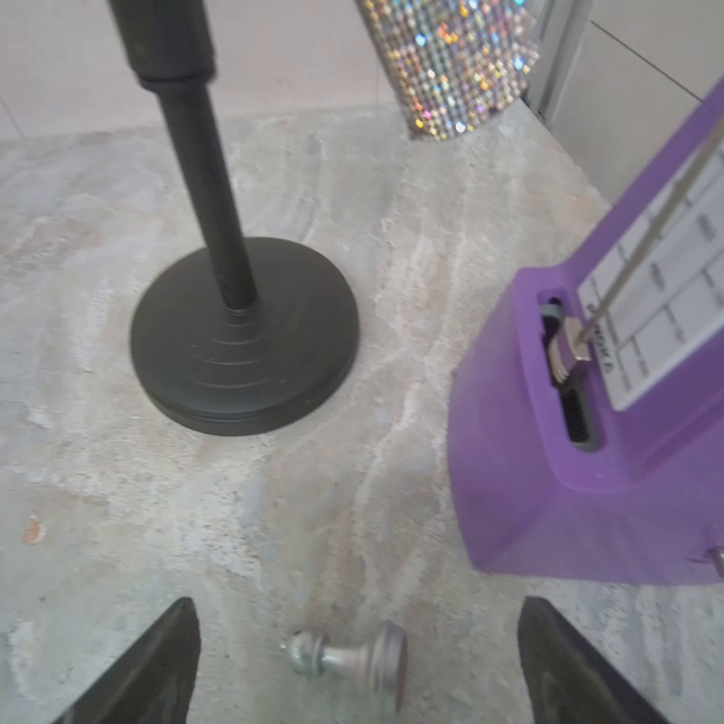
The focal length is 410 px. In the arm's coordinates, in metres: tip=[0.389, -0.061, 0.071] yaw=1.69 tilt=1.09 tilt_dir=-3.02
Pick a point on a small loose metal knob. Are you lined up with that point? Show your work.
Small loose metal knob: pixel (347, 657)
Going straight down, the gripper lands at: (362, 637)
Offset right in the image ≈ -0.005 m
Offset up in the image ≈ -0.005 m
Image right, in the arm's axes = (cos(yaw), sin(yaw)) = (cos(1.69), sin(1.69)) = (-0.119, 0.993)
Image up, in the arm's axes = (-sin(yaw), cos(yaw)) = (-0.993, -0.119)
Move = offset right × image right + offset up × image up = -0.005 × (-0.119, 0.993) + (-0.005) × (-0.993, -0.119) = (0.006, -0.004) m
New position = tip + move = (0.389, -0.061) + (0.006, -0.004) = (0.395, -0.065) m
Distance to move = √(0.006² + (-0.004)²) = 0.007 m
Lined up (within 0.02 m)? 0.007 < 0.02, so yes
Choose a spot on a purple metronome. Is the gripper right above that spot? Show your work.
Purple metronome: pixel (705, 389)
Going straight down, the gripper lands at: (362, 637)
Offset right in the image ≈ 0.072 m
Offset up in the image ≈ 0.035 m
Image right, in the arm's axes = (cos(yaw), sin(yaw)) = (cos(1.69), sin(1.69)) = (-0.119, 0.993)
Image up, in the arm's axes = (-sin(yaw), cos(yaw)) = (-0.993, -0.119)
Move = offset right × image right + offset up × image up = 0.072 × (-0.119, 0.993) + 0.035 × (-0.993, -0.119) = (-0.043, 0.067) m
New position = tip + move = (0.389, -0.061) + (-0.043, 0.067) = (0.346, 0.006) m
Distance to move = √((-0.043)² + 0.067²) = 0.080 m
Lined up (within 0.02 m)? 0.080 ≥ 0.02, so no
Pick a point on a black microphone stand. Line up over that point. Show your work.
Black microphone stand: pixel (245, 338)
Going straight down, the gripper lands at: (362, 637)
Offset right in the image ≈ -0.057 m
Offset up in the image ≈ 0.113 m
Image right, in the arm's axes = (cos(yaw), sin(yaw)) = (cos(1.69), sin(1.69)) = (-0.119, 0.993)
Image up, in the arm's axes = (-sin(yaw), cos(yaw)) = (-0.993, -0.119)
Move = offset right × image right + offset up × image up = -0.057 × (-0.119, 0.993) + 0.113 × (-0.993, -0.119) = (-0.105, -0.070) m
New position = tip + move = (0.389, -0.061) + (-0.105, -0.070) = (0.284, -0.131) m
Distance to move = √((-0.105)² + (-0.070)²) = 0.126 m
Lined up to begin with (within 0.02 m)? 0.126 ≥ 0.02, so no
